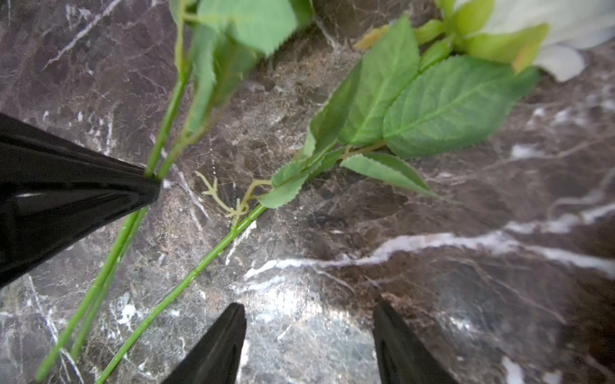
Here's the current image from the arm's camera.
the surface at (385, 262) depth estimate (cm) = 11.8
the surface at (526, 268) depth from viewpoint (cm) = 9.8
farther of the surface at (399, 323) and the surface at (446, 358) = surface at (446, 358)
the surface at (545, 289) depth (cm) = 9.6
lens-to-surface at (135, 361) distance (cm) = 18.1
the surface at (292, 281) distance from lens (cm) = 13.5
